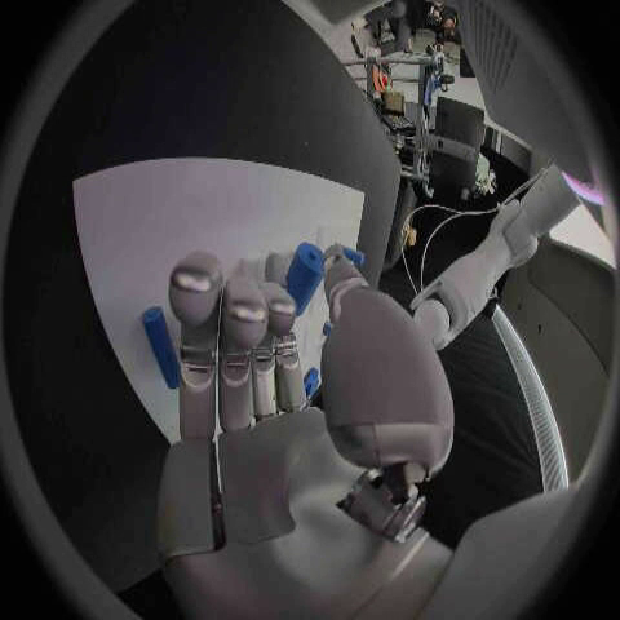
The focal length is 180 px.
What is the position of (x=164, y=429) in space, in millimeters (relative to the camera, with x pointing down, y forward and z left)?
(88, 114, 129)

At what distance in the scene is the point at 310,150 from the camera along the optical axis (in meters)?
0.160

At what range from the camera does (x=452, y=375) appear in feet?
3.478

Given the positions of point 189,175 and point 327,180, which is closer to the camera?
point 189,175

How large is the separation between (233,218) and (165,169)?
0.058 meters

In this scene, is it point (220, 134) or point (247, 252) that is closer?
point (220, 134)

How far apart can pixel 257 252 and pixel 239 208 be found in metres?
0.037

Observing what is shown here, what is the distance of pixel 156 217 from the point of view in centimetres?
7.6

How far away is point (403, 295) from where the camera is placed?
193.0 centimetres

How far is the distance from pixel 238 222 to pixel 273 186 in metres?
0.043

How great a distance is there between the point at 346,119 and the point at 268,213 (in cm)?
17.8

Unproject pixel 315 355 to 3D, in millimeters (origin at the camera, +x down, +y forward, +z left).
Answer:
(75, 347, -22)

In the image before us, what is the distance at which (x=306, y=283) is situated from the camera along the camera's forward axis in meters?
0.162

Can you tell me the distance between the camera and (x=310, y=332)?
28.8 cm

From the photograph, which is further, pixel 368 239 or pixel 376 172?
pixel 368 239

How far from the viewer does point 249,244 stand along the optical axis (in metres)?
0.141

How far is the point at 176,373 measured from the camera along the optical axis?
101 millimetres

